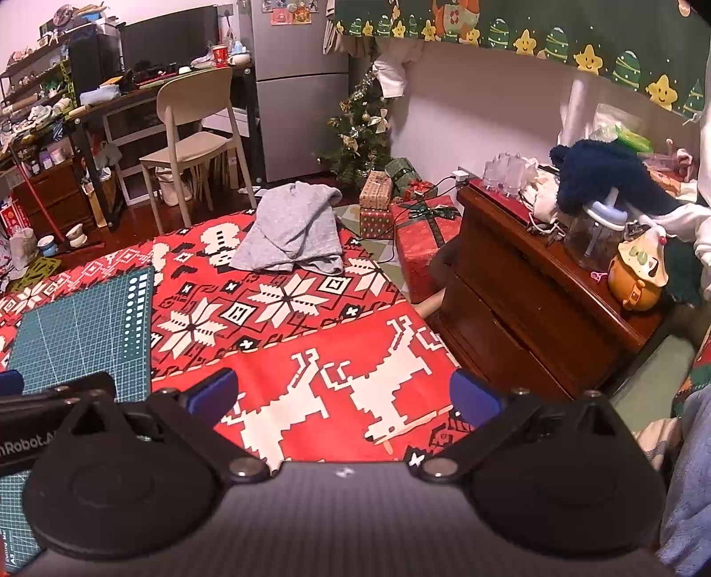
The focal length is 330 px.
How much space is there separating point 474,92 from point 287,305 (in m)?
0.971

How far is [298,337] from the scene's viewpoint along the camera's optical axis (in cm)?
36.6

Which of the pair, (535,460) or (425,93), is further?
(425,93)

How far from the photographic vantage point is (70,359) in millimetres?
339

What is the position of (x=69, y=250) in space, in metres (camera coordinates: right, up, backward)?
(-1.599, 0.236, -1.423)

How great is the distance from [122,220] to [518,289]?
2.001m

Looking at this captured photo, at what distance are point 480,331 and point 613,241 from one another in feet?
1.370

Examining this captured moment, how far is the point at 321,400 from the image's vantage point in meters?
0.306

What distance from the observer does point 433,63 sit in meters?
1.000

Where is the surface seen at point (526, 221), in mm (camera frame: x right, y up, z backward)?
(336, 128, -529)

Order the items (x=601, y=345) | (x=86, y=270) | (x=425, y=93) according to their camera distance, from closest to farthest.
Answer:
(x=601, y=345)
(x=86, y=270)
(x=425, y=93)

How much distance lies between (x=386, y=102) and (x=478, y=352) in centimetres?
118.0

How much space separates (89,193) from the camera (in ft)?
4.630

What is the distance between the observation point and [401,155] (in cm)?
146.8

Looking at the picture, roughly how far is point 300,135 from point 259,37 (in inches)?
23.49

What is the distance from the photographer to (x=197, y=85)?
0.923 m

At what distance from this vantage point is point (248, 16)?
1.210 metres

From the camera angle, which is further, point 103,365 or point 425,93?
point 425,93

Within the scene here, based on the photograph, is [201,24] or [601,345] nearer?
[601,345]

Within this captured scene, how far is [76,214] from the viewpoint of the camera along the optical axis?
1438mm

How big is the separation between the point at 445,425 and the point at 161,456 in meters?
0.279

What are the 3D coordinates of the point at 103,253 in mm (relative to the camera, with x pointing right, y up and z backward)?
(-1252, 197, -1382)

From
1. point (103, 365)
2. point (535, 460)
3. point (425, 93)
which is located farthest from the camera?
point (425, 93)
